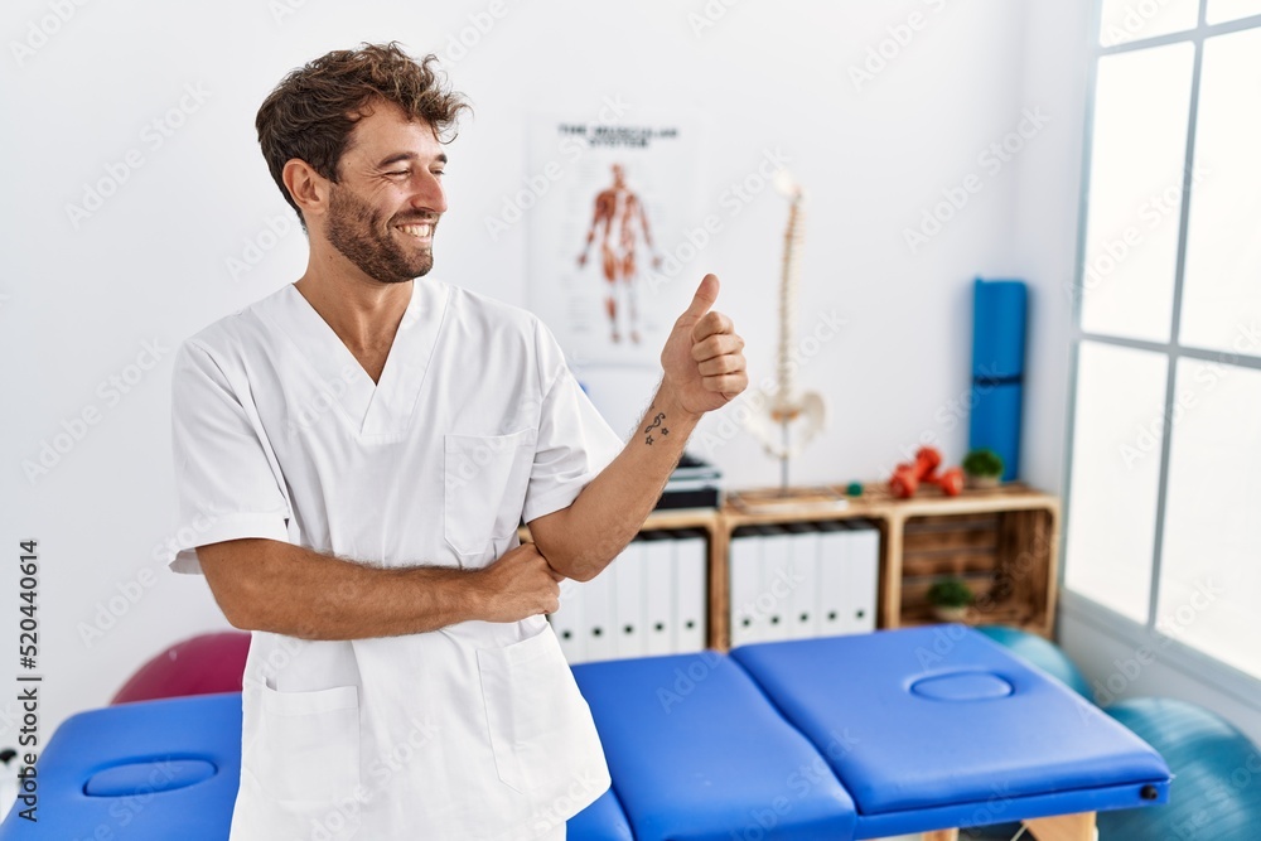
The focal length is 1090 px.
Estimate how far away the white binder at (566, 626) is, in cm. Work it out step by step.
Edge pixels: (566, 580), (569, 663)
Physical size ~ 22.4 cm
Apparent size = sqrt((569 - 566)**2 + (663 - 580)**2) = 83 px
Distance from the camera = focal length * physical size / apparent size = 1090 * 22.4 / 83 = 294.2 cm
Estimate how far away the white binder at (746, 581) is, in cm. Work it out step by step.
Edge pixels: (746, 530), (748, 643)
Physical size ~ 31.6 cm
Apparent size = sqrt((748 - 746)**2 + (643 - 530)**2) = 113 px
Distance from the camera = focal length * physical size / apparent size = 1090 * 31.6 / 113 = 304.8 cm
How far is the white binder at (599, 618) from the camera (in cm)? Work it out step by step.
Edge pixels: (601, 572), (603, 659)
Physical size ~ 23.8 cm
Apparent size = sqrt((603 - 601)**2 + (659 - 572)**2) = 87 px
Distance from the camera = focal length * physical size / apparent size = 1090 * 23.8 / 87 = 298.2 cm
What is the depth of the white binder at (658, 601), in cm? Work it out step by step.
Edge pixels: (658, 534), (659, 654)
Physical size ~ 32.9 cm
Apparent size = sqrt((659 - 658)**2 + (654 - 534)**2) = 120 px
Distance from the camera = focal length * physical size / apparent size = 1090 * 32.9 / 120 = 298.8 cm
